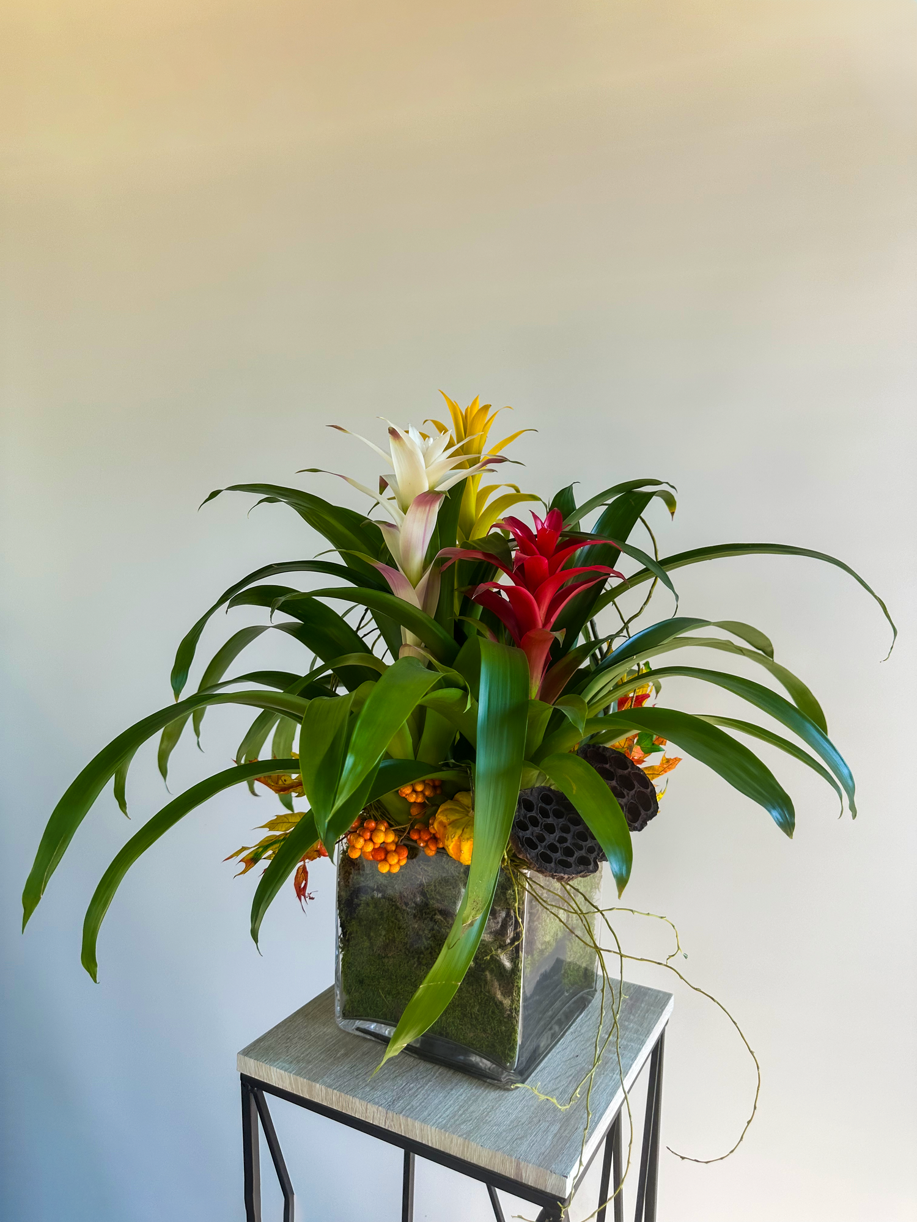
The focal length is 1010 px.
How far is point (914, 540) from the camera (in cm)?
105.8
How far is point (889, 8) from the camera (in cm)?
104.6
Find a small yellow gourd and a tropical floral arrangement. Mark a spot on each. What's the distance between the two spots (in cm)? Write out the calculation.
Small yellow gourd: at (455, 826), depth ≈ 72.3 cm
Tropical floral arrangement: at (463, 690), depth ≈ 73.0 cm
Difference in the image plane ≈ 9.7 cm
Depth difference = 73.0 − 72.3 = 0.7 cm
Straight-line distance = √(difference in the image plane² + depth difference²) = √(9.7² + 0.7²) = 9.7 cm
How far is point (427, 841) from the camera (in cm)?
74.9
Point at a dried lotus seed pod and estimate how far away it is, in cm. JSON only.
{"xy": [552, 834], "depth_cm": 71.1}
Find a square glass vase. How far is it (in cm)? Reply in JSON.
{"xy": [496, 979], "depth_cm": 74.9}
